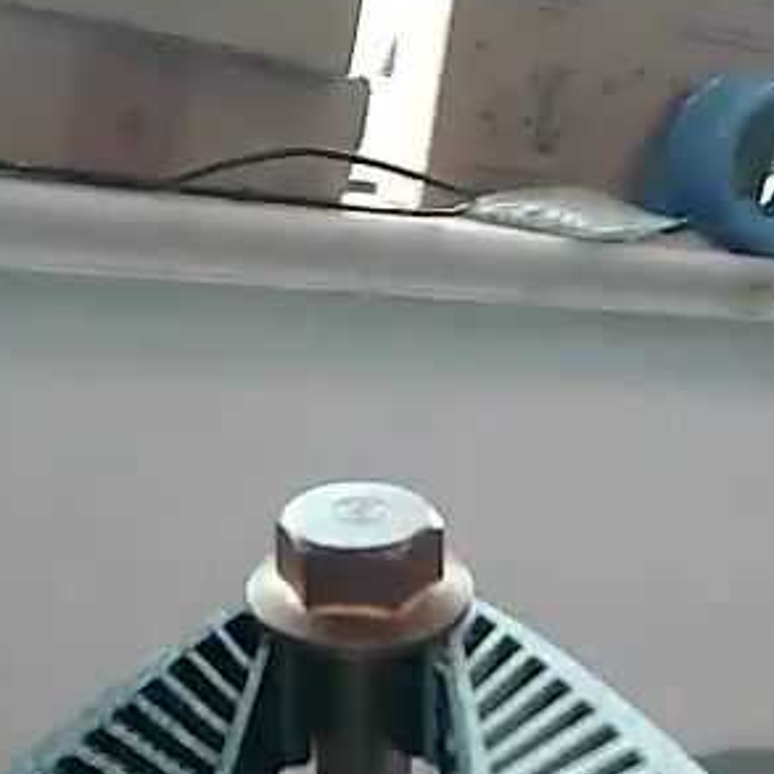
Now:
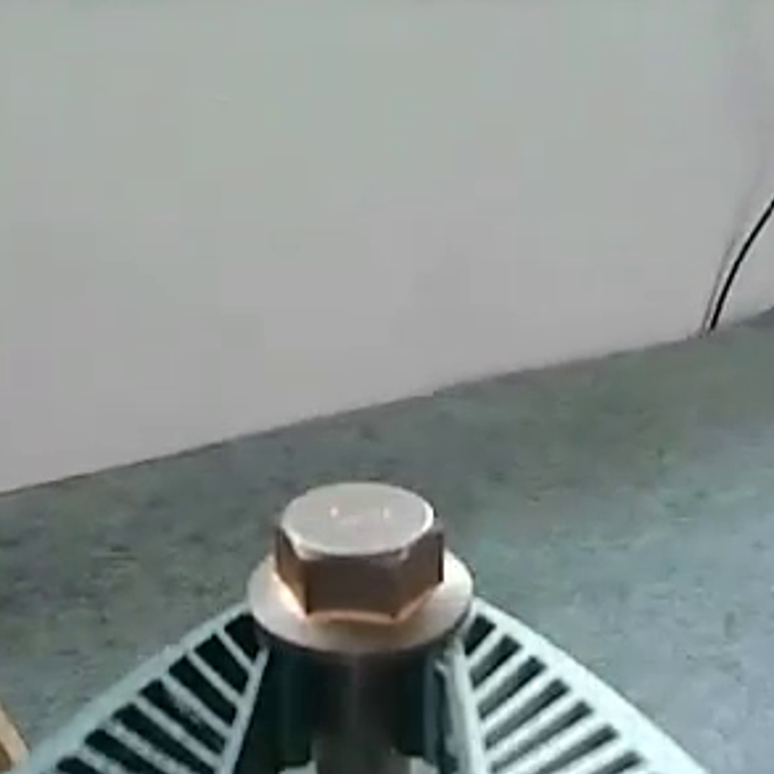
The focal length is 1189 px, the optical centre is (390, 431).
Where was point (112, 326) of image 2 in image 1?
hidden
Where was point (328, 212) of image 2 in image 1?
[580, 572]
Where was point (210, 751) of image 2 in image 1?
on the gripper
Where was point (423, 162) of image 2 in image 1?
[671, 534]
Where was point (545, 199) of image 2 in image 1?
out of view
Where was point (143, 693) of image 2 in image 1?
on the gripper
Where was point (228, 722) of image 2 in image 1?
on the gripper
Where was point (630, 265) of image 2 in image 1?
out of view
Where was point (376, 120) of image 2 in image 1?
[630, 494]
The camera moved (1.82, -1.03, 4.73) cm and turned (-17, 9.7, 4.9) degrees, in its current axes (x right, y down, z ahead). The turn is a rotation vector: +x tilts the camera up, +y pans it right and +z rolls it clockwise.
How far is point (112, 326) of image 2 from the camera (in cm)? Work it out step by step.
In image 1: hidden, so can't triangulate
Depth ≈ 47.7 cm
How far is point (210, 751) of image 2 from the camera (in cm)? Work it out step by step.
In image 1: it moves with the camera, so can't triangulate
Depth ≈ 10.1 cm
